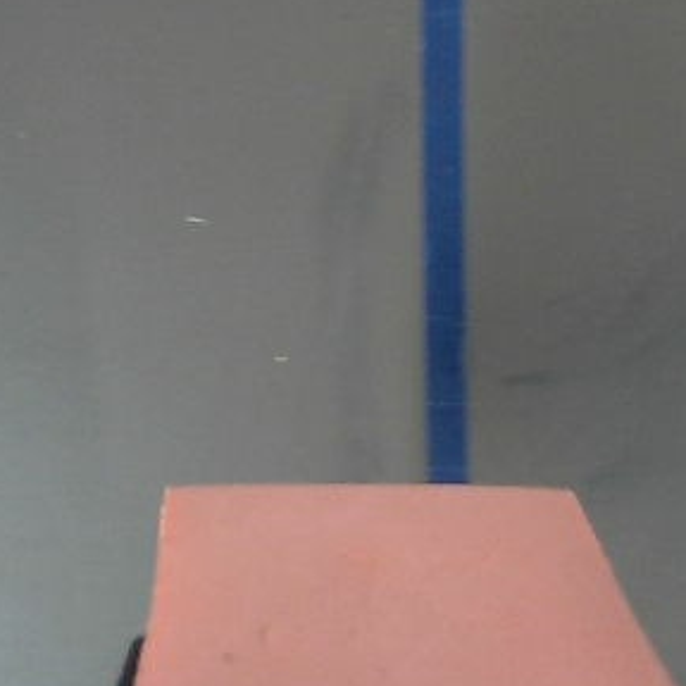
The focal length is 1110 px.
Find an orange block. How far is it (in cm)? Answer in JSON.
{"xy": [394, 672], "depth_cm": 12.3}
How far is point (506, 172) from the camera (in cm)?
26.3
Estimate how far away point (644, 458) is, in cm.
26.9
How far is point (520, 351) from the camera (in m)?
0.267
